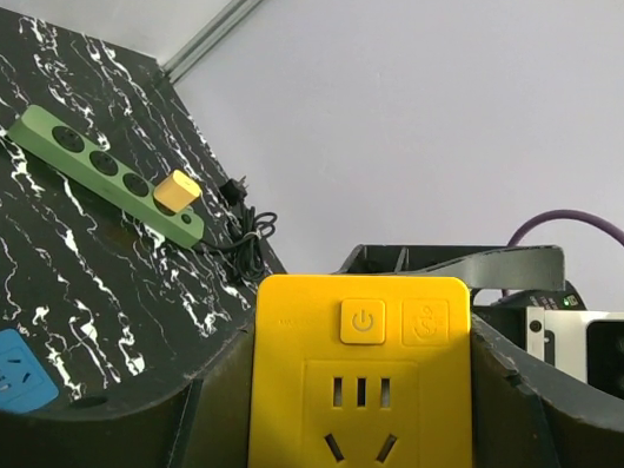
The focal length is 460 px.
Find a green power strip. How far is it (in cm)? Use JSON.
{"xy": [40, 133], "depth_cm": 51.2}
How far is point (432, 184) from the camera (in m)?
0.817
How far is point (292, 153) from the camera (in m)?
0.876
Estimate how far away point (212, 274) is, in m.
0.687
